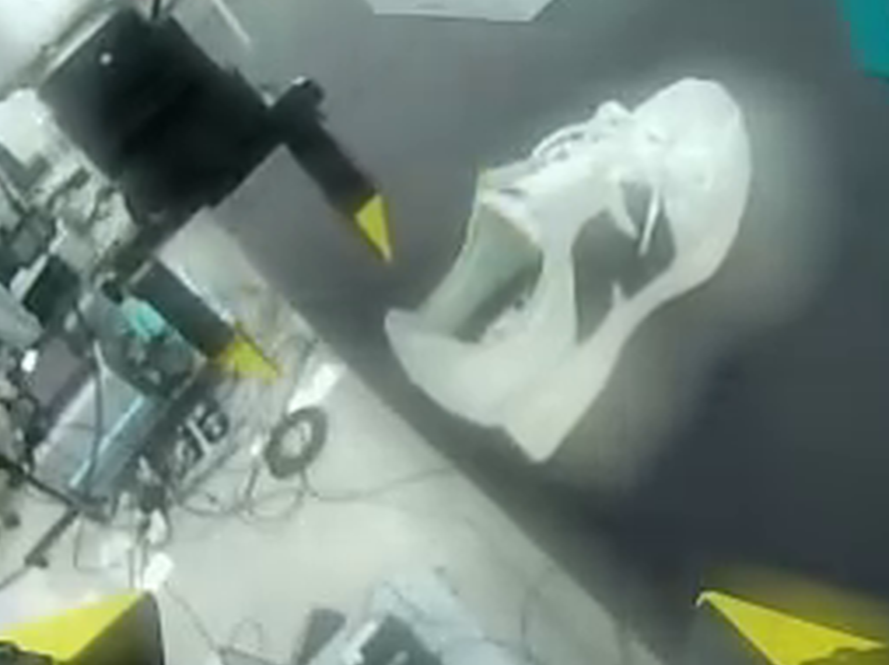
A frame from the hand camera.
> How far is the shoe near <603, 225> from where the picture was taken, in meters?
The shoe near <603, 225> sits about 0.400 m away.
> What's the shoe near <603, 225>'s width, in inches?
roughly 4.8 in
